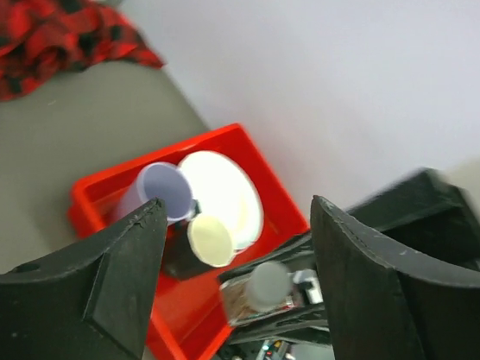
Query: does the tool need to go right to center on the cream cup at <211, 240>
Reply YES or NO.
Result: NO
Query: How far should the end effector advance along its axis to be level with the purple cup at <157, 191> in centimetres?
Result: 21.2cm
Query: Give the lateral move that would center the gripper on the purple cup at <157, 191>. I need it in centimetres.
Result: left 12.0cm
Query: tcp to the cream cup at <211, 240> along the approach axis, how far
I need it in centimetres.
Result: 16.2cm
